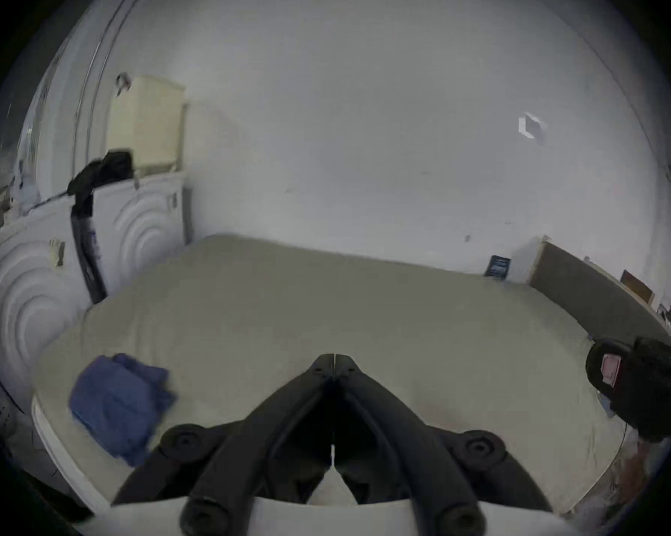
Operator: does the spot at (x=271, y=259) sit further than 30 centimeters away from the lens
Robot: Yep
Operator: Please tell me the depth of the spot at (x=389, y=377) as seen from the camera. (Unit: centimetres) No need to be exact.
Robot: Approximately 40 centimeters
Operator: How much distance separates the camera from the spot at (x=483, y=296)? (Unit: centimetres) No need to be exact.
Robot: Approximately 80 centimeters
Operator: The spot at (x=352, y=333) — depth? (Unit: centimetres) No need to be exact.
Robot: Approximately 51 centimeters
